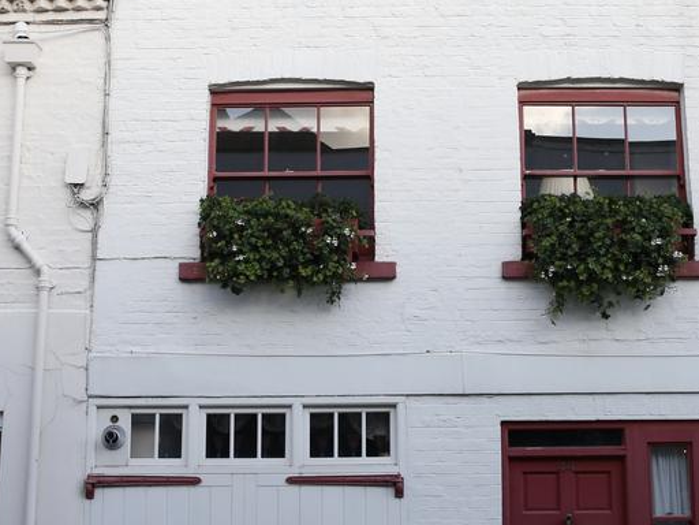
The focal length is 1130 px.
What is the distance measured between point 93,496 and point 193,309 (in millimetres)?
1694

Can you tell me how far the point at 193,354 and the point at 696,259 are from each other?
431 cm

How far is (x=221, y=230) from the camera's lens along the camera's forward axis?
9193 millimetres

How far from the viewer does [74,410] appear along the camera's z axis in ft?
30.8

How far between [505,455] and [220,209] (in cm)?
310

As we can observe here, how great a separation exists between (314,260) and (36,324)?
7.88 feet

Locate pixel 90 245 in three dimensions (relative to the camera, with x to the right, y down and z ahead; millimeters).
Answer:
(-2187, -148, 9590)

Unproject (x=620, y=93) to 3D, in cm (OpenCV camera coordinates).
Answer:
(239, -148, 980)

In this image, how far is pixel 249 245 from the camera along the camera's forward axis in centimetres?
911

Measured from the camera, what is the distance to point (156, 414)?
9.46m

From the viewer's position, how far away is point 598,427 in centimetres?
934

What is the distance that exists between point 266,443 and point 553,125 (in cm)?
369

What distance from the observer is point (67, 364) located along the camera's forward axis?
31.0 ft

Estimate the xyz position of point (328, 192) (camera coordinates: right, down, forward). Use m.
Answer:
(-0.18, -0.61, 9.77)

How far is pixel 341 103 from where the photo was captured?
9834 mm

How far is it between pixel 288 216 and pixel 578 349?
8.65 feet

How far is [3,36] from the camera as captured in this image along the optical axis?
1000cm

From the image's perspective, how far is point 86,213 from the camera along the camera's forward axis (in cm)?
964
